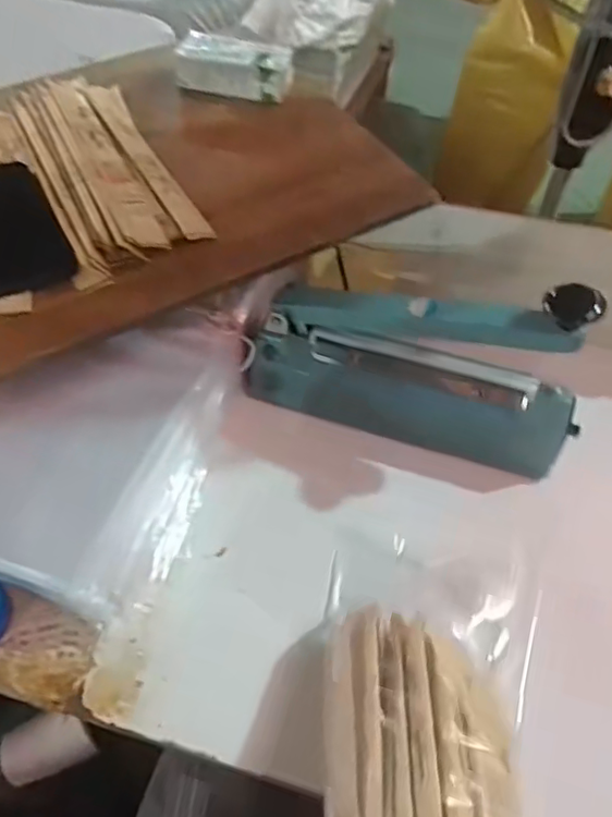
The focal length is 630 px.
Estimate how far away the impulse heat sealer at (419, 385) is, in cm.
58.1
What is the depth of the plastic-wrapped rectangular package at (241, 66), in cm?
70.5
